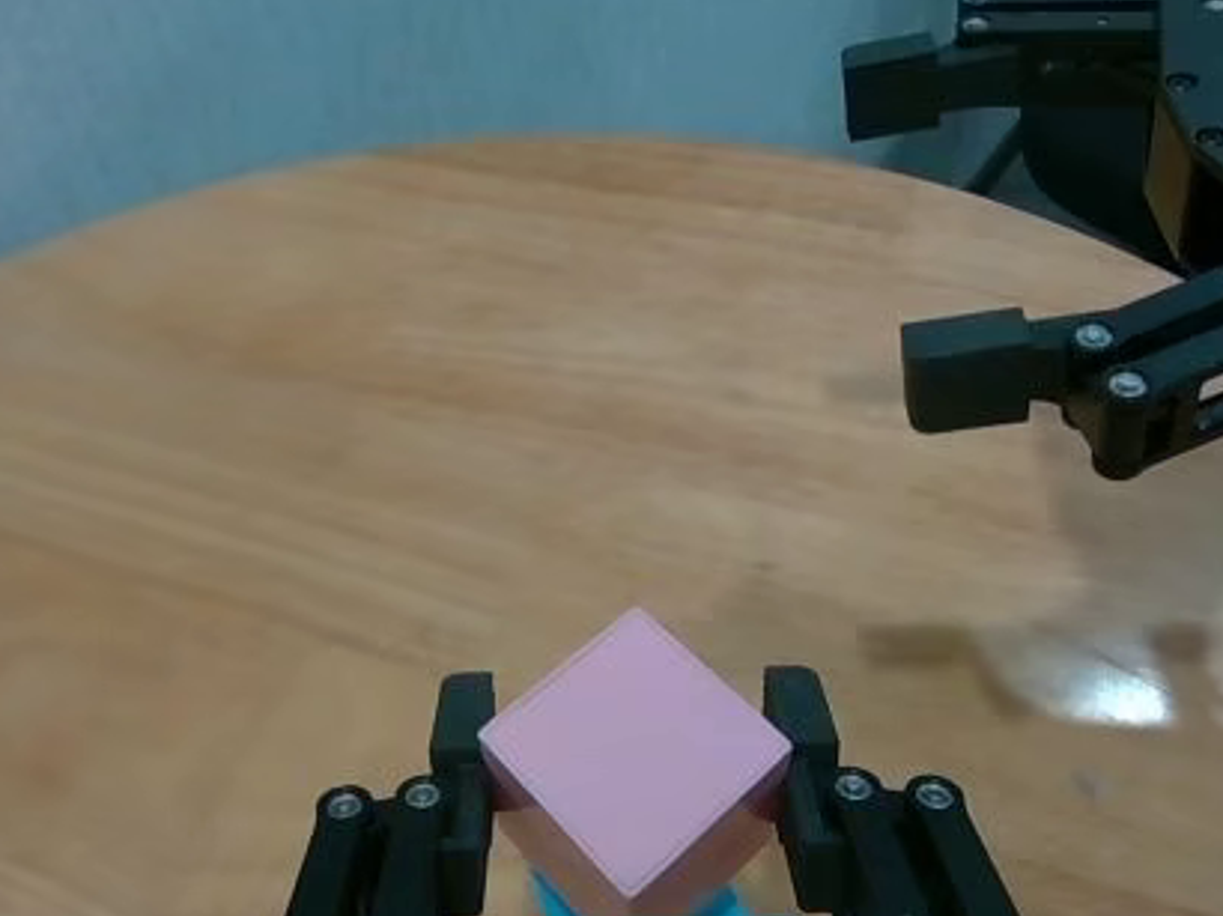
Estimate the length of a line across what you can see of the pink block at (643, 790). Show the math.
Real size ≈ 3.7 cm
Opposite edges: (538, 685), (732, 879)
Apparent size = √((732 - 538)² + (879 - 685)²) = 274 px
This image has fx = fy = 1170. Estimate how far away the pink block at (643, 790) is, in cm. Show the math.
Distance from the camera = focal length · real size / apparent size = 1170 · 3.7 / 274 = 15.8 cm
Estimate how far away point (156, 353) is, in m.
0.383
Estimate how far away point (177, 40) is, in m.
0.476
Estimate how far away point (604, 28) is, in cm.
72.0
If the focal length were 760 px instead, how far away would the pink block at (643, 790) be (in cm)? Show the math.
Distance from the camera = focal length · real size / apparent size = 760 · 3.7 / 274 = 10.3 cm
